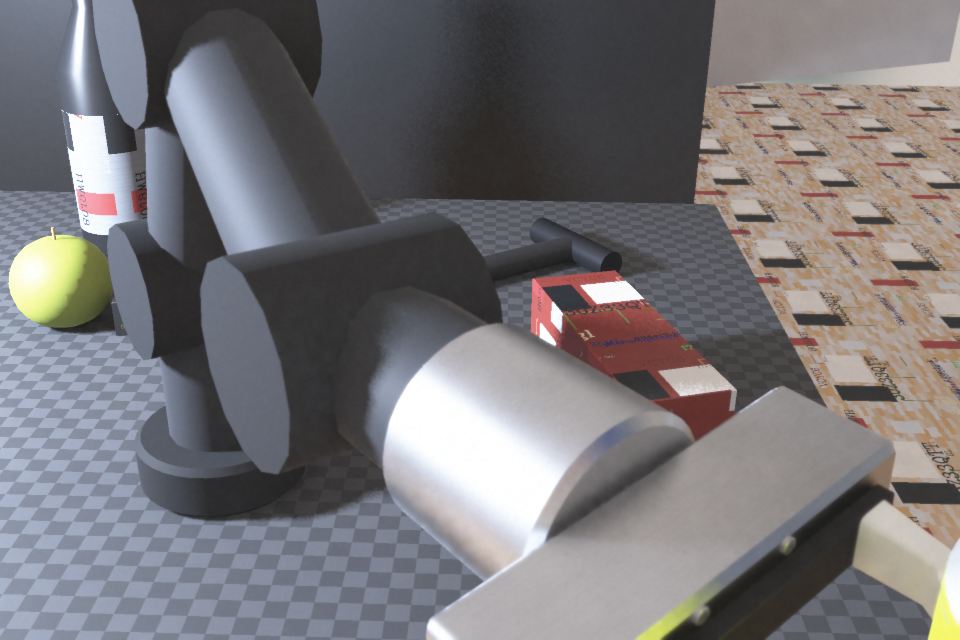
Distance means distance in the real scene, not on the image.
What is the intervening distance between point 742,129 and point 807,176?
0.666m

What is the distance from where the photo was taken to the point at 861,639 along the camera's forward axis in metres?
0.532

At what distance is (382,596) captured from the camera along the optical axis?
21.96 inches

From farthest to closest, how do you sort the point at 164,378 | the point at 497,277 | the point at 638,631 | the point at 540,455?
the point at 497,277
the point at 164,378
the point at 540,455
the point at 638,631

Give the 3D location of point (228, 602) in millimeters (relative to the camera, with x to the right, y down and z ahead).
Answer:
(-136, 152, 552)

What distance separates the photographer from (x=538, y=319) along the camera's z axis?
0.773 meters

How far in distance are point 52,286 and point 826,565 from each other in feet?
2.273

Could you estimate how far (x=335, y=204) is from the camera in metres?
0.390

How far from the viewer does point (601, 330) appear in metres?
0.696

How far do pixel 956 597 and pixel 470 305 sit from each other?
211 mm

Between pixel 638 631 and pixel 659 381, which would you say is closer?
pixel 638 631

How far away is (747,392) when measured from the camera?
2.514ft

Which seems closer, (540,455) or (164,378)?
(540,455)

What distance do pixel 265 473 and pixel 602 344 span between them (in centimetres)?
23.1

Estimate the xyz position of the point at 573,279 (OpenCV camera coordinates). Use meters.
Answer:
(0.071, -0.031, 0.775)

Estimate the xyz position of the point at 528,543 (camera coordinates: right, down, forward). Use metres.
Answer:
(0.013, 0.059, 0.268)

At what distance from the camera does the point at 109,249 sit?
59.9 centimetres

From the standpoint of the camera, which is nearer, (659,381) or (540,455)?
(540,455)

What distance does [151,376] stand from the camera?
2.553 ft

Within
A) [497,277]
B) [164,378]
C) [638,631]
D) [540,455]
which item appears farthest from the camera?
[497,277]

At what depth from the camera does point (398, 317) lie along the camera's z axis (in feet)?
1.108

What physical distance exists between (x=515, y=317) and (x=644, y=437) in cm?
60.1

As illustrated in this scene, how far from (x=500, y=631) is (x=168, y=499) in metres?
0.423
